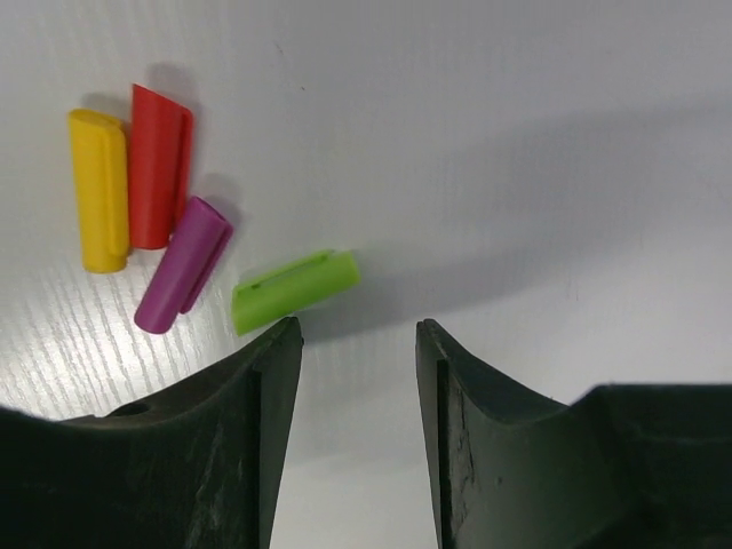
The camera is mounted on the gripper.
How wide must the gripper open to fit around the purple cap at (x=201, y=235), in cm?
1.4 cm
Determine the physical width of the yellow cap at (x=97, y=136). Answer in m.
0.013 m
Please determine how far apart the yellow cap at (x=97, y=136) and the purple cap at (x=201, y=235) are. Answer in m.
0.035 m
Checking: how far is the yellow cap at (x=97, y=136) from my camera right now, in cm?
11.1 cm
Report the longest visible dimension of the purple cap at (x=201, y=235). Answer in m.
0.042 m
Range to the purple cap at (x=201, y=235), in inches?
5.1 in
